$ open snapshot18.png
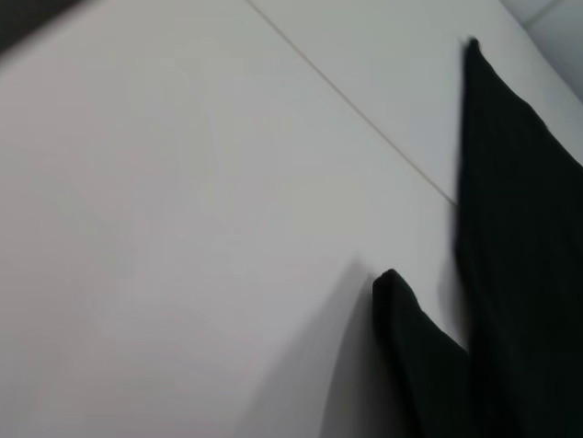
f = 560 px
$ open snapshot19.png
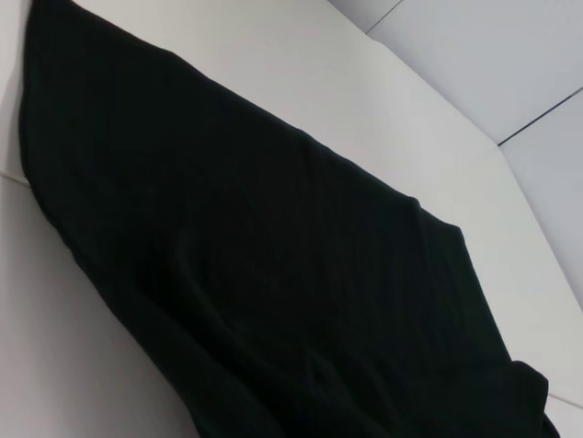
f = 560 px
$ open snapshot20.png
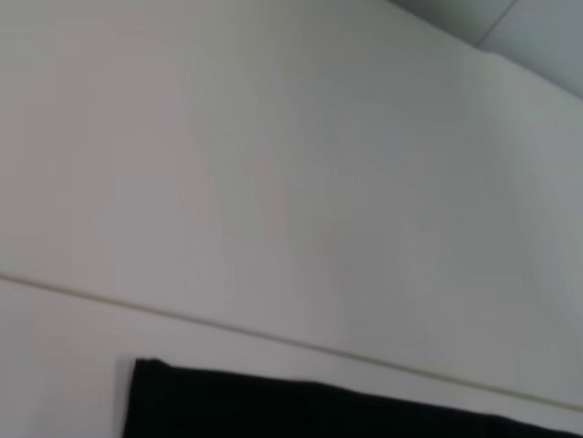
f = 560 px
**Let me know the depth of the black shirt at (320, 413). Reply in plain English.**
It's about 31.3 cm away.

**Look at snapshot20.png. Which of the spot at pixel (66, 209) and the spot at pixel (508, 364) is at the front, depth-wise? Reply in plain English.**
the spot at pixel (66, 209)

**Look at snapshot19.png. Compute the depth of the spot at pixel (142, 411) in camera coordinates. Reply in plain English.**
Close to 25.9 cm.

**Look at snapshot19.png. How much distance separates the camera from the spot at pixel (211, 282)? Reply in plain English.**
Approximately 33.0 cm.

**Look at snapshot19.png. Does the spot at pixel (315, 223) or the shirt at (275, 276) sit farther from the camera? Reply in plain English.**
Farther: the spot at pixel (315, 223)

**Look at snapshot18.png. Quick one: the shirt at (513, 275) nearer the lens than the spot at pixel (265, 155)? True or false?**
false

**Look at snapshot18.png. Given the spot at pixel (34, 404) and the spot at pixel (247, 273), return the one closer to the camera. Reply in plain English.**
It looks like the spot at pixel (34, 404) is nearer.

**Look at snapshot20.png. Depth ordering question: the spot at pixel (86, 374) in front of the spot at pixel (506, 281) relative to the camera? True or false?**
true

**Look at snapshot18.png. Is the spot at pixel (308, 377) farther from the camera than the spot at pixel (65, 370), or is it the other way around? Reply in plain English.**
Looks like the spot at pixel (308, 377).

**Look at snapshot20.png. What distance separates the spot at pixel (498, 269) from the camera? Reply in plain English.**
49.7 cm, roughly.

